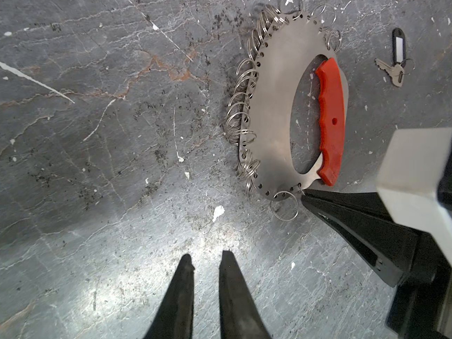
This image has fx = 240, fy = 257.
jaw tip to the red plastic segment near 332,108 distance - 20.0 cm
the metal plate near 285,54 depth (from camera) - 22.4 cm
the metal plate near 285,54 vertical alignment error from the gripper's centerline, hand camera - Up 5.1 cm
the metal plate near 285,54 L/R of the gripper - Right
